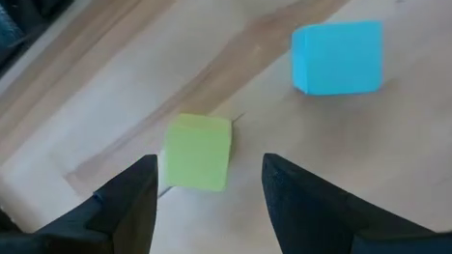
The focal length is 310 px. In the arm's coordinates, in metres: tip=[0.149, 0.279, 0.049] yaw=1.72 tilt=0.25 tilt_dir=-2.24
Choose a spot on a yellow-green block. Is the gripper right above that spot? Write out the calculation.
Yellow-green block: at (197, 141)
Going straight down, the gripper lands at: (221, 145)
Gap right in the picture ≈ -0.011 m
Gap up in the picture ≈ 0.002 m
Picture right, in the arm's axes = (cos(yaw), sin(yaw)) = (cos(1.72), sin(1.72)) = (-0.149, 0.989)
Picture up, in the arm's axes = (-sin(yaw), cos(yaw)) = (-0.989, -0.149)
Move = gap right × picture right + gap up × picture up = -0.011 × (-0.149, 0.989) + 0.002 × (-0.989, -0.149) = (0.000, -0.011) m
New position = tip + move = (0.149, 0.279) + (0.000, -0.011) = (0.149, 0.268) m
Distance to move = √(0.000² + (-0.011)²) = 0.011 m
Lined up (within 0.02 m)? 0.011 < 0.02, so yes
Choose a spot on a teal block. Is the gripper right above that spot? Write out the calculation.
Teal block: at (336, 51)
Going straight down, the gripper lands at: (221, 145)
Gap right in the picture ≈ 0.046 m
Gap up in the picture ≈ 0.042 m
Picture right, in the arm's axes = (cos(yaw), sin(yaw)) = (cos(1.72), sin(1.72)) = (-0.149, 0.989)
Picture up, in the arm's axes = (-sin(yaw), cos(yaw)) = (-0.989, -0.149)
Move = gap right × picture right + gap up × picture up = 0.046 × (-0.149, 0.989) + 0.042 × (-0.989, -0.149) = (-0.048, 0.039) m
New position = tip + move = (0.149, 0.279) + (-0.048, 0.039) = (0.101, 0.318) m
Distance to move = √((-0.048)² + 0.039²) = 0.062 m
Lined up (within 0.02 m)? 0.062 ≥ 0.02, so no
